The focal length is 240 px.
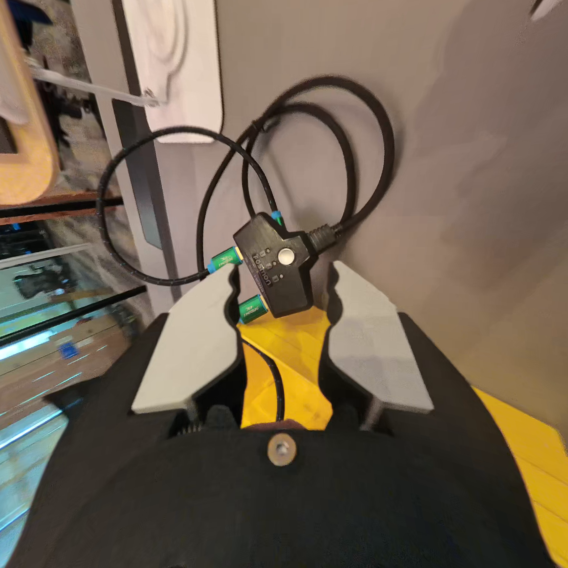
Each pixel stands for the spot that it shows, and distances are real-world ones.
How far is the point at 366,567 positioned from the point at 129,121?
1.777 feet

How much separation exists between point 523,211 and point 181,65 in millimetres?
361

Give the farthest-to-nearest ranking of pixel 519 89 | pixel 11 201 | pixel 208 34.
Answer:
pixel 208 34
pixel 11 201
pixel 519 89

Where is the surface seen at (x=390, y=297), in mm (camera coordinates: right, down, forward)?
(99, 13, 223)

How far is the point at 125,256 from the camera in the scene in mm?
2753

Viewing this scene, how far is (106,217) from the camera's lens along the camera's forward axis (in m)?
2.632

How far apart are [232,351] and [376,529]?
2.02 inches

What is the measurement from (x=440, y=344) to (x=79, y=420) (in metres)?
0.242

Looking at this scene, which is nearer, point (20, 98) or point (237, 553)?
point (237, 553)

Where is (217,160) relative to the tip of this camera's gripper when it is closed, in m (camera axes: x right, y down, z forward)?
(-0.083, -0.144, 0.155)

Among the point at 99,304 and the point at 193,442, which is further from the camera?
the point at 99,304

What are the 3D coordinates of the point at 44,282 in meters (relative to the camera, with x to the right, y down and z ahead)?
(-4.962, -0.040, 4.937)

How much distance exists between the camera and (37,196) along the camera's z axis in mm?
213

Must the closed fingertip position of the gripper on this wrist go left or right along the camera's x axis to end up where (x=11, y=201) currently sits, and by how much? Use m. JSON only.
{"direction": "left", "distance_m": 0.242}

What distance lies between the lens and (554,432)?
0.174m

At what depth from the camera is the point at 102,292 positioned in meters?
3.709

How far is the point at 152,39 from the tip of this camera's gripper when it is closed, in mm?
340

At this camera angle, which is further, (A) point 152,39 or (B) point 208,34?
(A) point 152,39

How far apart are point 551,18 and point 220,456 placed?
0.762 ft

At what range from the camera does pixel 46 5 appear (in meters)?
1.788

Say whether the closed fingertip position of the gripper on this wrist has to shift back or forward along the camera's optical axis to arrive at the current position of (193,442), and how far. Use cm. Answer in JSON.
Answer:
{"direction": "back", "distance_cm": 9.3}

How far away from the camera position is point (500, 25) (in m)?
0.129

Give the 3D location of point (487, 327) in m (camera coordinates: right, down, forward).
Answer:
(0.156, 0.033, 0.183)

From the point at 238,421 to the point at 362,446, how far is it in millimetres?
346

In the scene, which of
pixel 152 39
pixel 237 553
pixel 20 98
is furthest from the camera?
pixel 152 39

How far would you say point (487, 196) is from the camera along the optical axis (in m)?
0.156

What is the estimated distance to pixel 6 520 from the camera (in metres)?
3.640
